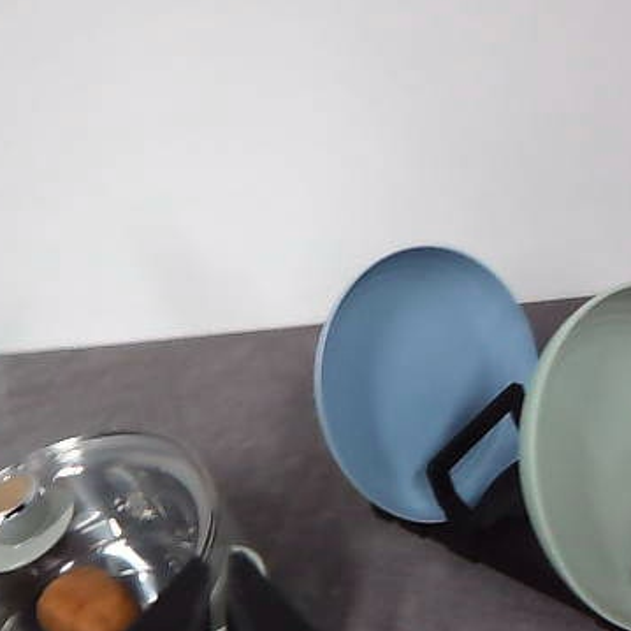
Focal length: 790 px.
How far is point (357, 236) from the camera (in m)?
0.825
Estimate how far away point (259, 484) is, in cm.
71.6
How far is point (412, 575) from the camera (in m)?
0.575
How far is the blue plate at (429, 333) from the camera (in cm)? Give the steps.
Real size ~ 18.9 cm
Edge pixels: (350, 479), (479, 263)
Size in pixels = sqrt((479 - 350)**2 + (479 - 263)**2) = 252 px
Distance = focal length * real size / size in pixels = 790 * 18.9 / 252 = 59.2 cm
